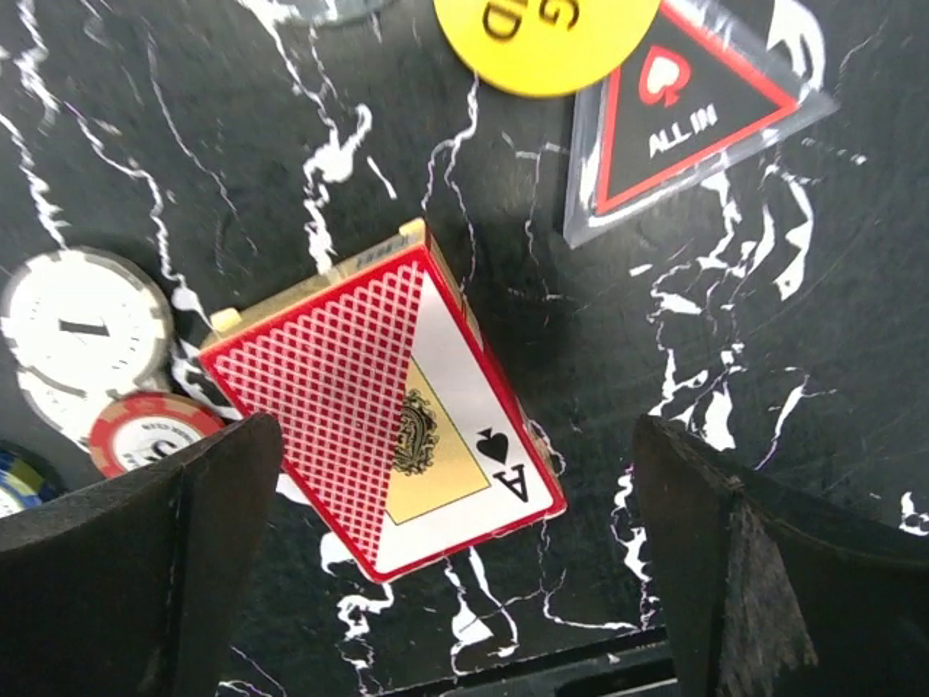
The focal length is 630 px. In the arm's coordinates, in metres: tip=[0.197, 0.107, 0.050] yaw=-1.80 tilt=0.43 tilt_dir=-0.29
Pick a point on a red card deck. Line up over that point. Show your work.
Red card deck: at (379, 421)
Spot straight below the gripper: (452, 391)
Error right in the image ≈ -0.020 m
Error up in the image ≈ -0.008 m
Image right, in the arm's axes = (cos(yaw), sin(yaw)) = (cos(-1.80), sin(-1.80)) = (-0.227, -0.974)
Image up, in the arm's axes = (-sin(yaw), cos(yaw)) = (0.974, -0.227)
Move = error right × image right + error up × image up = -0.020 × (-0.227, -0.974) + (-0.008) × (0.974, -0.227) = (-0.003, 0.021) m
Target = tip + move = (0.197, 0.107) + (-0.003, 0.021) = (0.194, 0.128) m
Length of the move = √((-0.003)² + 0.021²) = 0.021 m
Lined up already (within 0.02 m)? 0.021 ≥ 0.02, so no
